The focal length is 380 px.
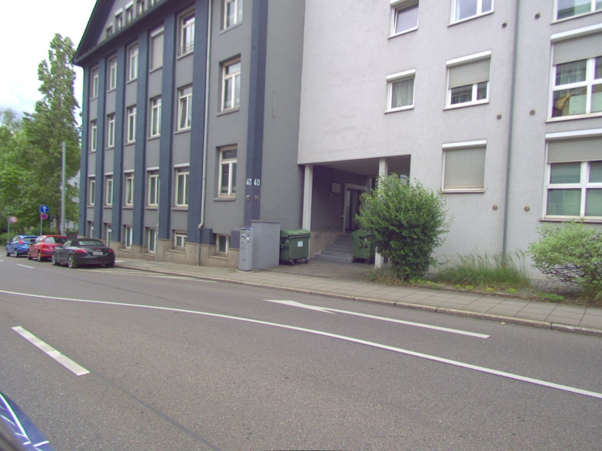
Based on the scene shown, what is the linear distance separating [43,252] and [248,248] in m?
13.7

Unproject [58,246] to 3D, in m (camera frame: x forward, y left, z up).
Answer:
(18.14, 11.56, -0.98)

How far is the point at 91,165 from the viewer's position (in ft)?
88.4

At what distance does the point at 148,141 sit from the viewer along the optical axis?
21331mm

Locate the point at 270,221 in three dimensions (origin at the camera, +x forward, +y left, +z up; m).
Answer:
(15.89, 1.29, 0.16)

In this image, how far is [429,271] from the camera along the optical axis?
10748mm

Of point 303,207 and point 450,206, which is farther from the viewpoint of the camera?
point 303,207

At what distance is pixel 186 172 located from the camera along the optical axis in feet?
67.1

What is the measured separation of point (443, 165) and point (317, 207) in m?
7.01

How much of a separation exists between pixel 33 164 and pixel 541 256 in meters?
41.7

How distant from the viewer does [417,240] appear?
34.0ft

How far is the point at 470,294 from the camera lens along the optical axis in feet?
29.9

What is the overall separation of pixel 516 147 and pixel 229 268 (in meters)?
11.3

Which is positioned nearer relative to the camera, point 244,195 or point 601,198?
point 601,198

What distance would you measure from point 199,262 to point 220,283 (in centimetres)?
533

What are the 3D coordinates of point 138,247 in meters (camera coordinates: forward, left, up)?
(21.52, 9.24, -1.23)

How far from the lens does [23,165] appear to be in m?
44.1

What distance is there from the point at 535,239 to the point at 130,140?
22.5 metres

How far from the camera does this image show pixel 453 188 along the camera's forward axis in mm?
12434

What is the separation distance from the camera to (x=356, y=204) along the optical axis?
21.5 metres

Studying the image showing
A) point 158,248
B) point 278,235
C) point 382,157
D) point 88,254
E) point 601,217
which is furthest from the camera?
point 158,248

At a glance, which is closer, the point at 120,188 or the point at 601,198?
the point at 601,198

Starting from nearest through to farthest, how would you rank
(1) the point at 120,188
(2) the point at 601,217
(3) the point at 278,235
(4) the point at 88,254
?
(2) the point at 601,217 < (3) the point at 278,235 < (4) the point at 88,254 < (1) the point at 120,188
